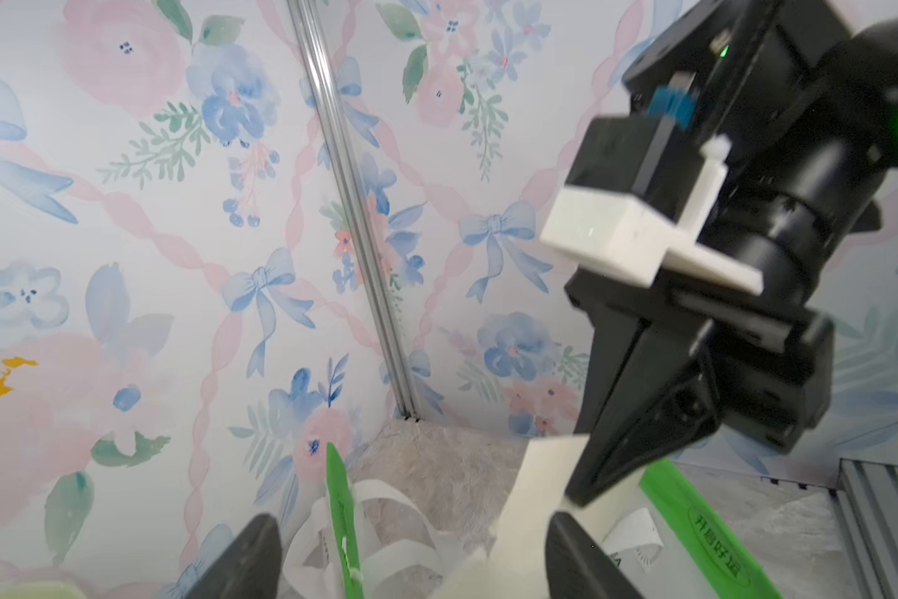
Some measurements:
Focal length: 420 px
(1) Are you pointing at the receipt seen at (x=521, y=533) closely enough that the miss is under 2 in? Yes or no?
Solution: no
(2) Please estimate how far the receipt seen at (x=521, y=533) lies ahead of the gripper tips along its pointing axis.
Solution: 4.9 cm
